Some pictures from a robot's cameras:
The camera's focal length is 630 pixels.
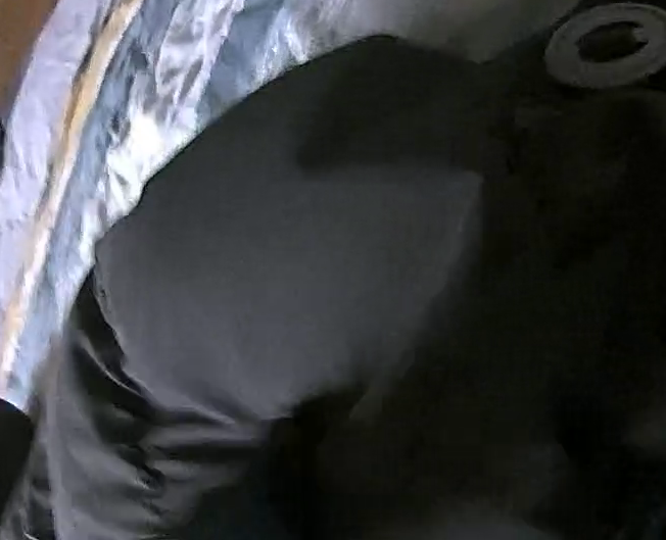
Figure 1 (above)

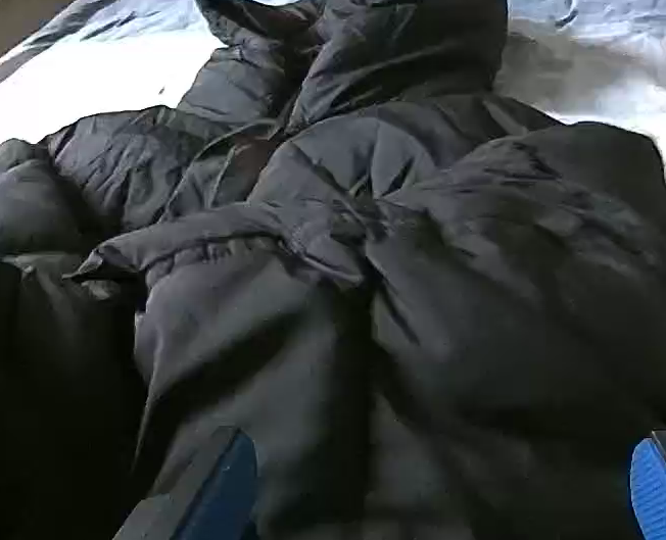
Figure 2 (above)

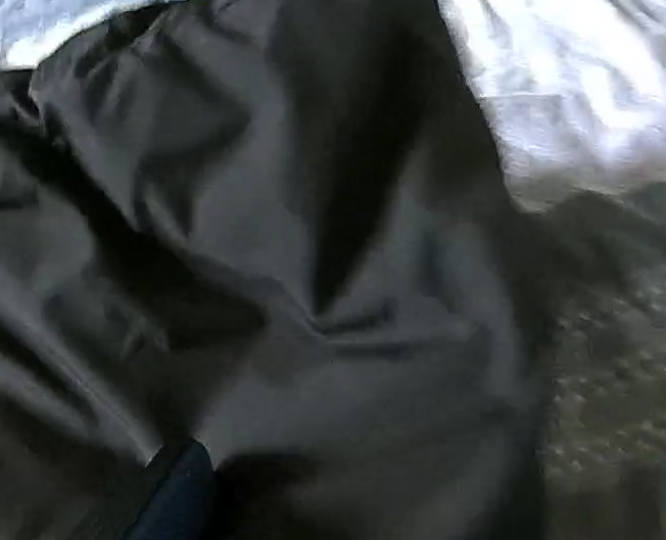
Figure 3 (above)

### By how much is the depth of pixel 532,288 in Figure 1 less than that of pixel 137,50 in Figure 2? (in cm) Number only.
74.5

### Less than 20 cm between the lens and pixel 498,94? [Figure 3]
no

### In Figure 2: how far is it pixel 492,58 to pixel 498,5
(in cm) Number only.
5.6

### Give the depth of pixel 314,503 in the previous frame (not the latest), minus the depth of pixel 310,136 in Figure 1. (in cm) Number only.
9.0

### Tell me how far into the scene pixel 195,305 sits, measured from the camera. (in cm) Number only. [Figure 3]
16.8

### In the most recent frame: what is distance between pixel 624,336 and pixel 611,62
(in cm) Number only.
17.6

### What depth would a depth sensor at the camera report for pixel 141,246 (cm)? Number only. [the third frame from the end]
11.9

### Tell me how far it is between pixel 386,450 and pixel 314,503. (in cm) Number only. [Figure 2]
2.9

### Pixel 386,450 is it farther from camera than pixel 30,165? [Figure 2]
no

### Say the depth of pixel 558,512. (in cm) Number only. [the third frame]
17.6

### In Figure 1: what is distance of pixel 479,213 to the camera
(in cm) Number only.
7.5

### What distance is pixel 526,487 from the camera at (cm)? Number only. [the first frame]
6.7

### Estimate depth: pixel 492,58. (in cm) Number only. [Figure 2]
47.5

